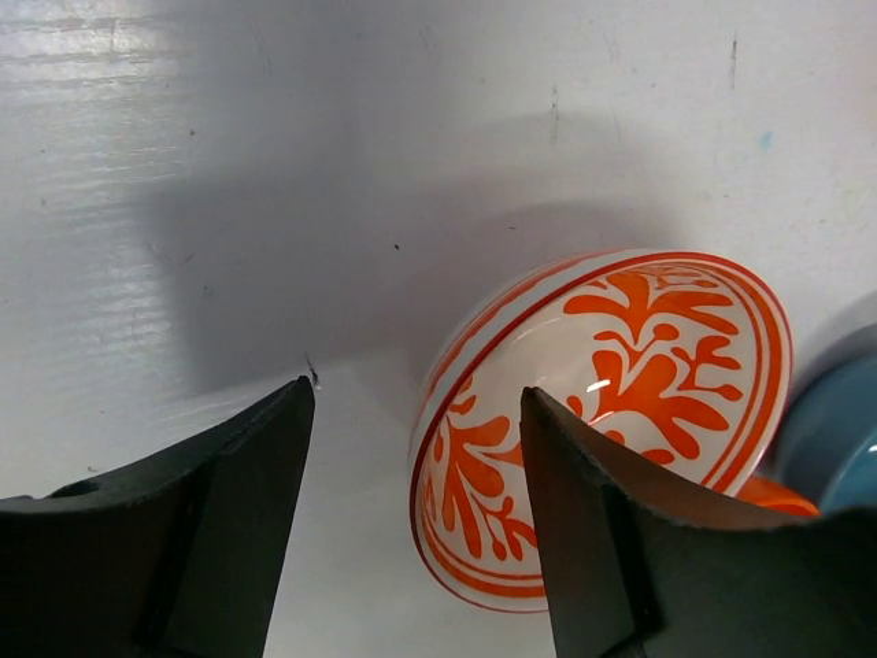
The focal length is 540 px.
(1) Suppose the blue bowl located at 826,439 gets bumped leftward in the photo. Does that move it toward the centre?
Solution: yes
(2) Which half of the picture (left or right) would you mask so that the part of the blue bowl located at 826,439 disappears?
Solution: right
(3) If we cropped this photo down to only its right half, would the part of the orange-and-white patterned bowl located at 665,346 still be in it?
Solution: yes
